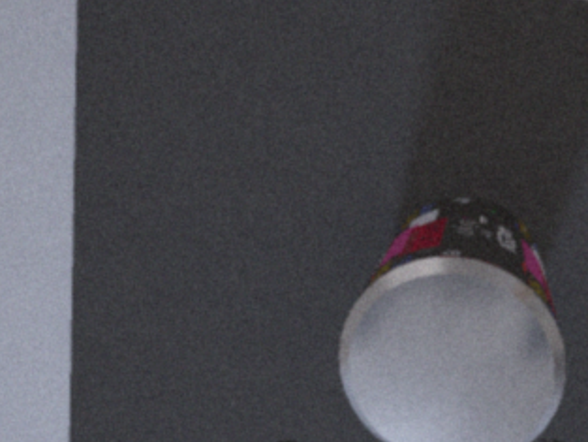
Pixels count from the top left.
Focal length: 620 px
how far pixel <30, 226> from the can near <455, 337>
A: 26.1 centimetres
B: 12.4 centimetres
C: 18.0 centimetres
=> A
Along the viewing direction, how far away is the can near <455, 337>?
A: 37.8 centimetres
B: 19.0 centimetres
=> B
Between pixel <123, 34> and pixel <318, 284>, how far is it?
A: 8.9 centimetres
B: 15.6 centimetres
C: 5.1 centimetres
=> B
